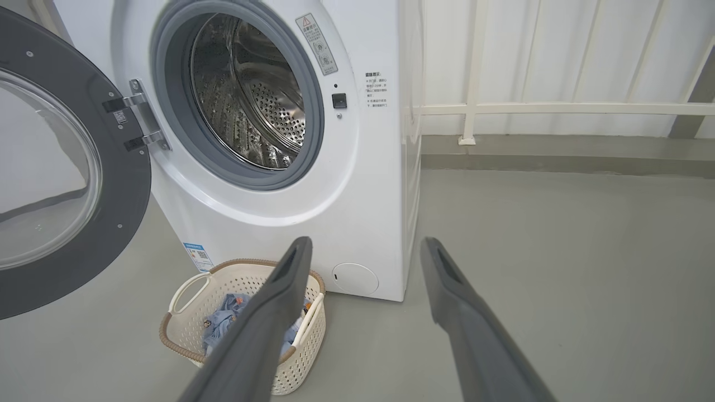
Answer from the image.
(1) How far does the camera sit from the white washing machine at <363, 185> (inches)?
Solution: approximately 18.0 in
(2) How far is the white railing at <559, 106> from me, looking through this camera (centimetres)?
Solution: approximately 100.0 cm
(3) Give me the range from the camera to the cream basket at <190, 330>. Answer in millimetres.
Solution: approximately 533 mm
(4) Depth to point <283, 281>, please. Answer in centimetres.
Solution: approximately 7.6 cm
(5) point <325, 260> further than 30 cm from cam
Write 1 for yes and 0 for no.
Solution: 1
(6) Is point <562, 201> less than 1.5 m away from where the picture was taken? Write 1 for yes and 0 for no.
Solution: 1
